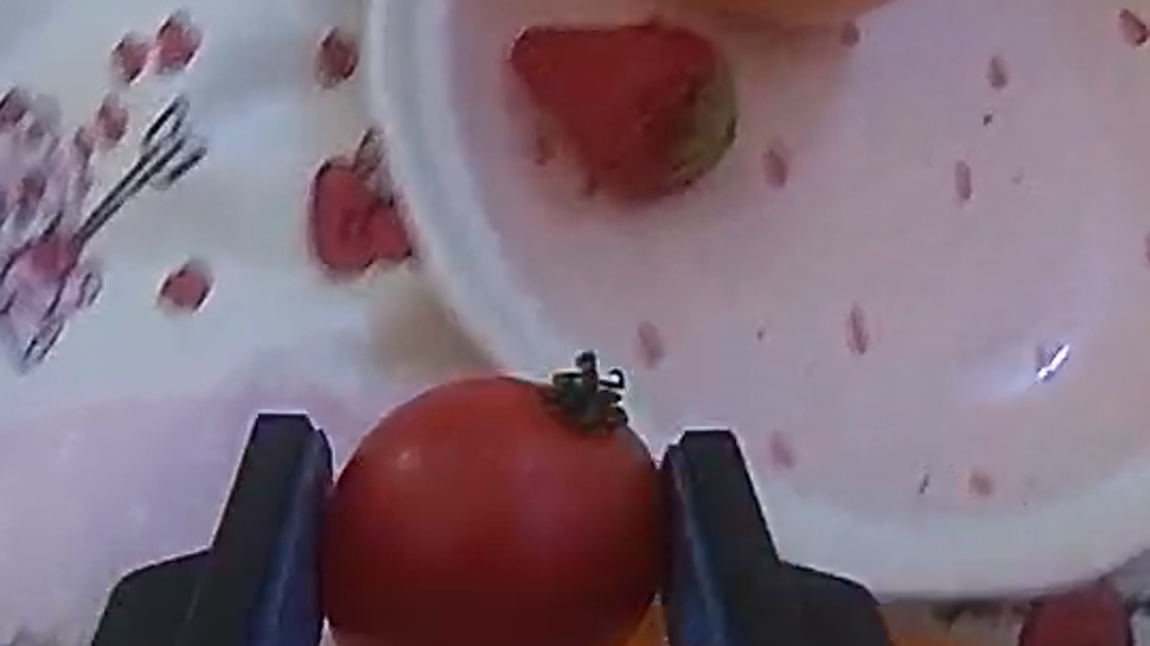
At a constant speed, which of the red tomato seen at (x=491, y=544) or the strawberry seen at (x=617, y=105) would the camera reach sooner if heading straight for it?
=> the red tomato
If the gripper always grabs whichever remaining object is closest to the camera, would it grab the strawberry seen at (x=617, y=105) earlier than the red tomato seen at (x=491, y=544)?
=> no
